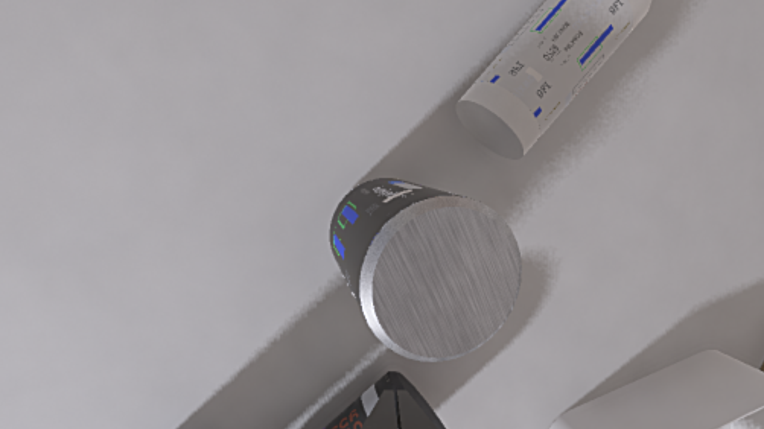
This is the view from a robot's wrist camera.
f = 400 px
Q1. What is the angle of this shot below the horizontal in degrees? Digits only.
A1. 73

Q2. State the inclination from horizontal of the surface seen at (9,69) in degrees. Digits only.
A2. 0

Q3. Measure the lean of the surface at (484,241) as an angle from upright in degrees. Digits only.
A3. 90

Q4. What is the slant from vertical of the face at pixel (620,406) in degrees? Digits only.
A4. 0

